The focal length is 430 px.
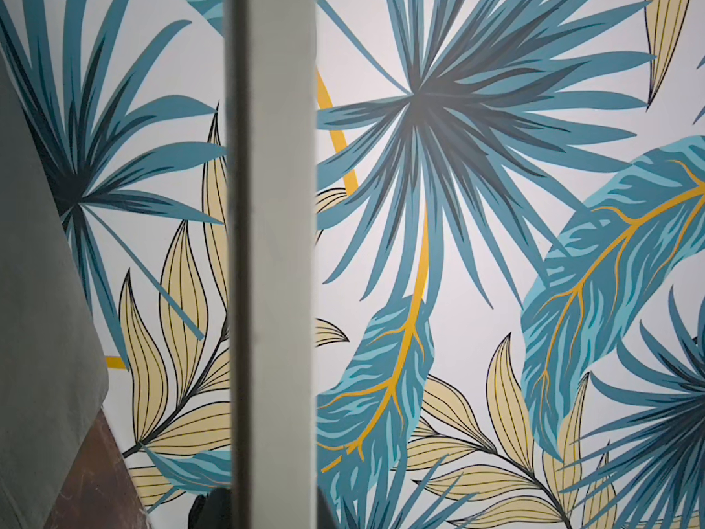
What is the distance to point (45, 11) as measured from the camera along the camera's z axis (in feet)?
1.246

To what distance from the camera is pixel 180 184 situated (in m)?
0.479

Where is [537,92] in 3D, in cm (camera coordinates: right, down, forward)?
(20.8, -18.9, 56.1)

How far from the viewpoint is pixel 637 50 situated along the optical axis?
574mm

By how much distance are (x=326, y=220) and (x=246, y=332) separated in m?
0.497

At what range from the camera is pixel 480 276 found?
25.29 inches

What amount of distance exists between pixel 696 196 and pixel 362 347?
48.0 cm

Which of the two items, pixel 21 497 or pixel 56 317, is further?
pixel 56 317

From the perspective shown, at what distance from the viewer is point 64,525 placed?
15.29 inches

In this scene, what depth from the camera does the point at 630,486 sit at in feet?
2.896

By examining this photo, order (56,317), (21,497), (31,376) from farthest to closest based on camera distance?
(56,317), (31,376), (21,497)

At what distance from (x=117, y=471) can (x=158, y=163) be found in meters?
0.379

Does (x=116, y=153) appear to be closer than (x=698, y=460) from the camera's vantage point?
Yes

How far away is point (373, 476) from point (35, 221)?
23.95 inches

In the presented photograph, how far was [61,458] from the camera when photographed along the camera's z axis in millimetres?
357

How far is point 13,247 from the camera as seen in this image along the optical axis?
0.330 meters

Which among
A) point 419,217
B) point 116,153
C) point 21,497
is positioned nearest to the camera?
point 21,497

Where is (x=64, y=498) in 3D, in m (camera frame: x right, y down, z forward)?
(-0.292, 0.224, 0.397)

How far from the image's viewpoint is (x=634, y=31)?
56.3 cm

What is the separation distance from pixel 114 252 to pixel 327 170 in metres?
0.275

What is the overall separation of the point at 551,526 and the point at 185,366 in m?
0.715

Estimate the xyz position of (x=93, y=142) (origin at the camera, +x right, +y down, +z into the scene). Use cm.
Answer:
(-28.8, -12.7, 43.5)

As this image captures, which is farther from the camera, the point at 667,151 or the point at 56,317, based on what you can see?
the point at 667,151
